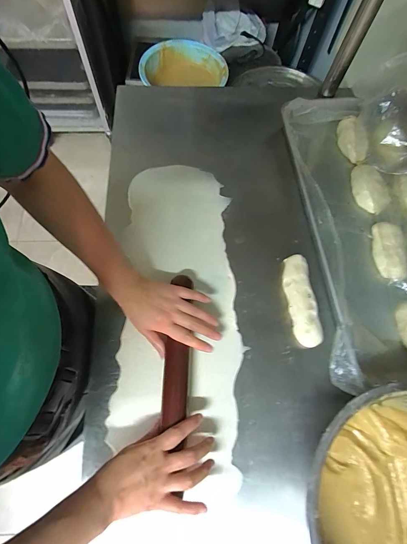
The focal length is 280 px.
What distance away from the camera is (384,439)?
0.421 m

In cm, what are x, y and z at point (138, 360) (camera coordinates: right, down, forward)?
(-10.7, 14.5, 45.5)

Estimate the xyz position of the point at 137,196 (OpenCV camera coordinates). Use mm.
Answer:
(-133, -152, 560)

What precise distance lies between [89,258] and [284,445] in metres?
0.404

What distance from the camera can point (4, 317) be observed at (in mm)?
206

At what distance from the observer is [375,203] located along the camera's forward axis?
57.6cm

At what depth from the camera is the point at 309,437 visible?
43.5 cm

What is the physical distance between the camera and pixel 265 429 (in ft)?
1.442

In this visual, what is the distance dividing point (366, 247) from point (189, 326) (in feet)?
1.269

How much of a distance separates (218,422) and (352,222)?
0.449 m

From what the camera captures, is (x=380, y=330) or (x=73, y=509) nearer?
(x=73, y=509)

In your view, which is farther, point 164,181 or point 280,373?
point 164,181

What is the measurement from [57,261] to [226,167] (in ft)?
1.501

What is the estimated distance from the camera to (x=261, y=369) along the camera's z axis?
1.537 feet

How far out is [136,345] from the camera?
463 mm

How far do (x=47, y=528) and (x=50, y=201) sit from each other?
1.191 feet

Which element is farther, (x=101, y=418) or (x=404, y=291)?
(x=404, y=291)

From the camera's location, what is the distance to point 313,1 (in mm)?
1038

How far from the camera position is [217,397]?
449mm

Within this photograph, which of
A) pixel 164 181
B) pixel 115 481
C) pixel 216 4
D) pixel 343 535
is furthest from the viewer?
pixel 216 4

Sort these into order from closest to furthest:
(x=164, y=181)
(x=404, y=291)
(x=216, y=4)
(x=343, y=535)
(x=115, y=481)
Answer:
1. (x=115, y=481)
2. (x=343, y=535)
3. (x=404, y=291)
4. (x=164, y=181)
5. (x=216, y=4)

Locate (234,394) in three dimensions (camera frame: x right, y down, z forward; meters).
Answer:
(0.049, 0.198, 0.455)

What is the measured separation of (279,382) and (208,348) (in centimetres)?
13.7
